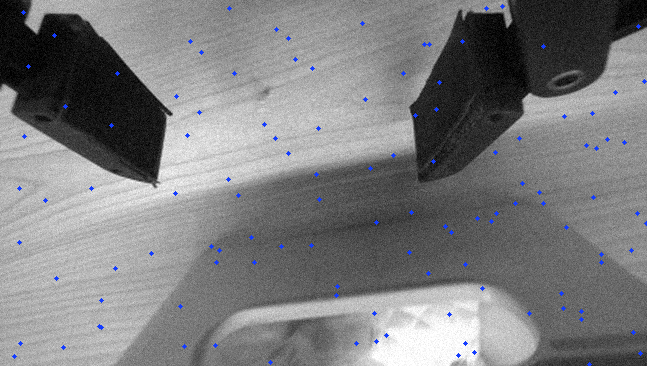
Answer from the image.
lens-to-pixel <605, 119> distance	12.1 cm.
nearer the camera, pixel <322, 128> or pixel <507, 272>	Pixel <507, 272>.
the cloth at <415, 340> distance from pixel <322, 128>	9.6 cm.
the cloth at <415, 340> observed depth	13.7 cm.
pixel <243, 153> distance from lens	13.7 cm.
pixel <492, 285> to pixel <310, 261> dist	6.0 cm.
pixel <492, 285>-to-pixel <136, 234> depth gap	6.8 cm.
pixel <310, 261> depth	12.3 cm.
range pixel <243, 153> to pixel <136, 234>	7.2 cm.
